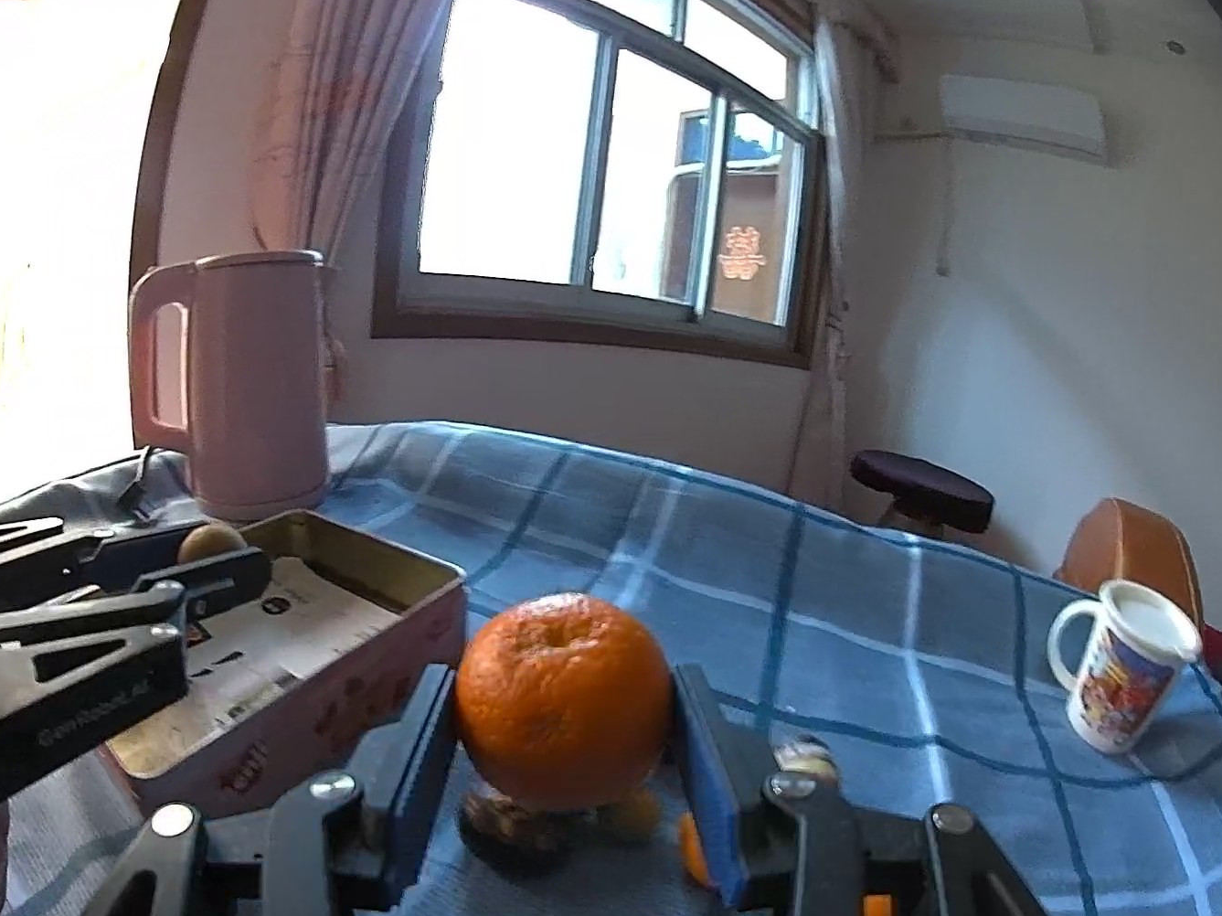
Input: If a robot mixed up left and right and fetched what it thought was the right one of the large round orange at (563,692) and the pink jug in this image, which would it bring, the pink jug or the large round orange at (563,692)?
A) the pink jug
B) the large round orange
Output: A
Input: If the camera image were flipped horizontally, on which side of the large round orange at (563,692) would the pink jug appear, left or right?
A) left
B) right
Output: B
